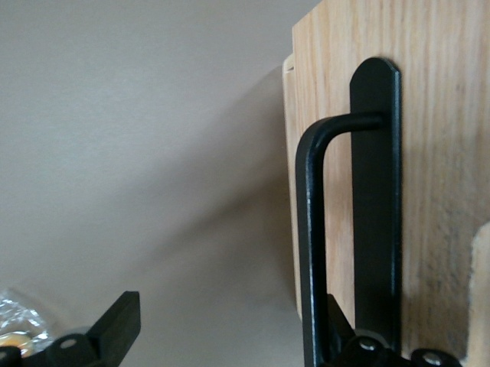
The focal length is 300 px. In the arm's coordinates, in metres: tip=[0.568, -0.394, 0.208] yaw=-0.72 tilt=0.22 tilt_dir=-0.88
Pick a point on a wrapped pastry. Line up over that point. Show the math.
Wrapped pastry: at (15, 325)
Spot straight below the gripper: (198, 198)
Error right in the picture ≈ -0.214 m
Error up in the picture ≈ -0.135 m
Picture right, in the arm's axes = (cos(yaw), sin(yaw)) = (cos(-0.72), sin(-0.72)) = (0.752, -0.659)
Picture up, in the arm's axes = (-sin(yaw), cos(yaw)) = (0.659, 0.752)
Move = error right × picture right + error up × picture up = -0.214 × (0.752, -0.659) + (-0.135) × (0.659, 0.752) = (-0.250, 0.040) m
Target = tip + move = (0.568, -0.394) + (-0.250, 0.040) = (0.318, -0.354) m
Distance to move = √((-0.250)² + 0.040²) = 0.253 m
Lined up before the move (within 0.02 m)? 0.253 ≥ 0.02, so no
